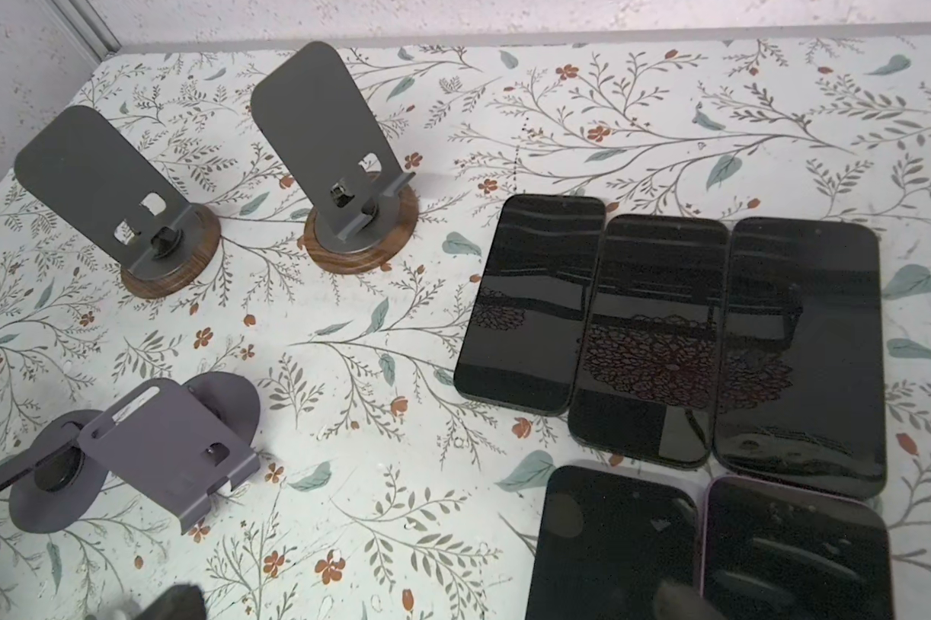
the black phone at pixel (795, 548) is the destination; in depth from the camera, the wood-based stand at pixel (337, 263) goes closer
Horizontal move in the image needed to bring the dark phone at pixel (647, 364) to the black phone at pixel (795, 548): right.
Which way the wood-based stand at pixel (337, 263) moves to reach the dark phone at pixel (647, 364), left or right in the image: right.
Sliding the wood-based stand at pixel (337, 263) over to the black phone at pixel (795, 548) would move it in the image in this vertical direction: down.
